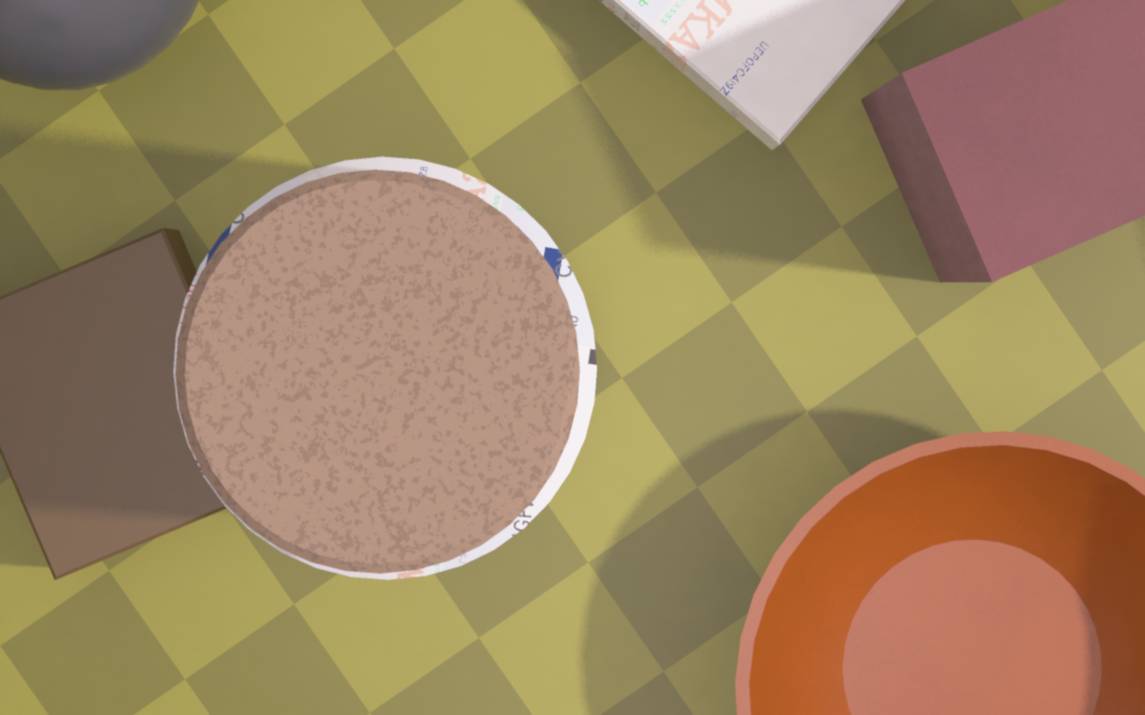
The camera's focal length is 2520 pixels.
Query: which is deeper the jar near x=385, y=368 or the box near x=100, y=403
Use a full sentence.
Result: In terms of distance to the camera, between the jar near x=385, y=368 and the box near x=100, y=403 the larger belongs to the box.
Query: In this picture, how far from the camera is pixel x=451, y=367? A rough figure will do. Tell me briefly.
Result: In camera coordinates, pixel x=451, y=367 has a depth of 45 cm.
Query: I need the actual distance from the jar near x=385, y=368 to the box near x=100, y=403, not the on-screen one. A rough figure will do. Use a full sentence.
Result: The distance of the jar near x=385, y=368 from the box near x=100, y=403 is about 13 cm.
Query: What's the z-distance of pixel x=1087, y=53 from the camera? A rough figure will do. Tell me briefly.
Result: The range from the camera to pixel x=1087, y=53 is 51 cm.
